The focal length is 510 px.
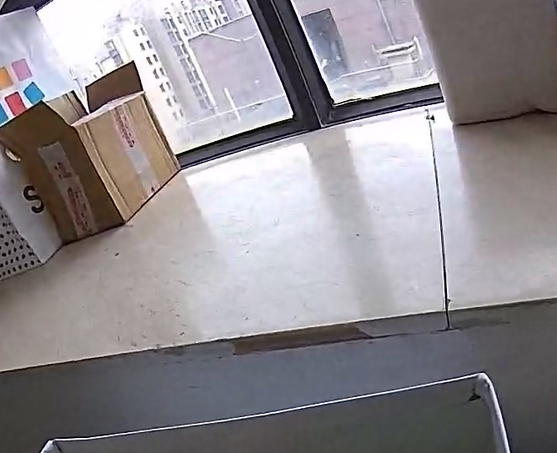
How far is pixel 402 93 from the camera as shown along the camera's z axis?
31.07 inches

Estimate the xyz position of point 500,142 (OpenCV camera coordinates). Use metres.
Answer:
(0.235, -0.101, 0.511)

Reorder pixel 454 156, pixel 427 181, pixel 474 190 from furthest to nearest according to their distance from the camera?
1. pixel 454 156
2. pixel 427 181
3. pixel 474 190

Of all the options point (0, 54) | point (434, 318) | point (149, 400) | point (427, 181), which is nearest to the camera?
point (434, 318)

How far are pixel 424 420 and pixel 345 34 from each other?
2.225 feet

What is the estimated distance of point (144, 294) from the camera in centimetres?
45.4

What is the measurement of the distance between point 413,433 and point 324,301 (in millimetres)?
112

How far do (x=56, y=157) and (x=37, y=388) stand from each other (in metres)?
0.38

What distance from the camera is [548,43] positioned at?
0.51m

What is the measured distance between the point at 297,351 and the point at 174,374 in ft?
0.33

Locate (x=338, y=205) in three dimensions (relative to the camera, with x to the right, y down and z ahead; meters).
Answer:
(0.057, -0.021, 0.486)

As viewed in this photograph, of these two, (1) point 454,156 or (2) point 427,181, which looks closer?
(2) point 427,181

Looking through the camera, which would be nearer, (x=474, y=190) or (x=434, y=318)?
(x=434, y=318)

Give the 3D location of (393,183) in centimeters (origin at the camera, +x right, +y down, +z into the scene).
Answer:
(11.1, -4.5, 49.3)

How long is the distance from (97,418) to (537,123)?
55.8 centimetres

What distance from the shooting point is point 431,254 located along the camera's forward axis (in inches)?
13.74

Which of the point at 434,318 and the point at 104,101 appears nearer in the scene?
the point at 434,318

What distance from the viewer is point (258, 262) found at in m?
0.43

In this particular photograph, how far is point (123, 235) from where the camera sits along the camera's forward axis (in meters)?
0.66

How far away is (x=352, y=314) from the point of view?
31.3 centimetres

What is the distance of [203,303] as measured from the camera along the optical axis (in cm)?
39.6

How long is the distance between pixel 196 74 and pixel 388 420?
29.58 inches

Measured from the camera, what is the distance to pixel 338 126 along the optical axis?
78.6 cm
